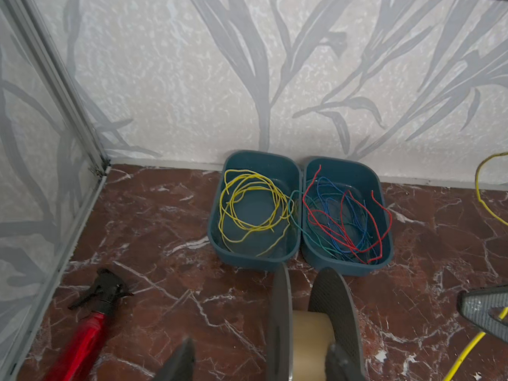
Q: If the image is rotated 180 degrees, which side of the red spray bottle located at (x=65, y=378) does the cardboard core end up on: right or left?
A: Left.
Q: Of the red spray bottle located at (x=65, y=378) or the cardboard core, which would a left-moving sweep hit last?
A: The red spray bottle.
